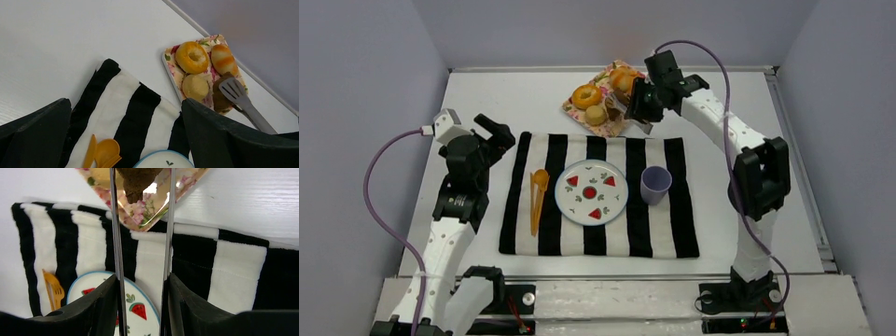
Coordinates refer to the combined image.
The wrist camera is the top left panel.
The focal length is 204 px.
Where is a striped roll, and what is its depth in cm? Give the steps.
Pixel: (223, 59)
Edges: (213, 65), (234, 57)
Span in pixels = √((234 - 213)² + (65 - 57)²) = 22 px
Physical span ≈ 6.0 cm
Distance from the camera = focal length · physical span / span in pixels = 204 · 6.0 / 22 = 55.6 cm
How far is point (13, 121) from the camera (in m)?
0.097
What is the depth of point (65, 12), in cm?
38.2
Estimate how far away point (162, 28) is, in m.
0.523
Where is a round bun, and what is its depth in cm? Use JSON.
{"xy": [196, 86], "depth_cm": 46.9}
